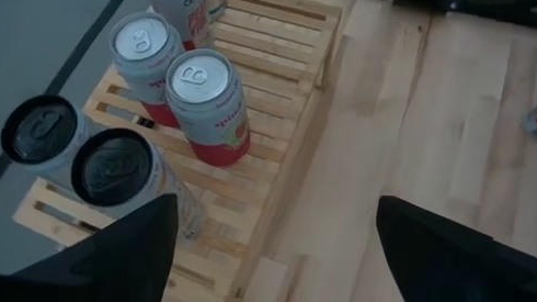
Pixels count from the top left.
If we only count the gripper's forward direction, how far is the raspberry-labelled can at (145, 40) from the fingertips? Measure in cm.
23.1 centimetres along the approach axis.

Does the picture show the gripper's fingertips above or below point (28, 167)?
In the picture, the gripper's fingertips are below point (28, 167).

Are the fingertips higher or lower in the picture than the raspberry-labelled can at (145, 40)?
In the picture, the fingertips appear lower than the raspberry-labelled can at (145, 40).

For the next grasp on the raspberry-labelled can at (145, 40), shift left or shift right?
The raspberry-labelled can at (145, 40)? left.

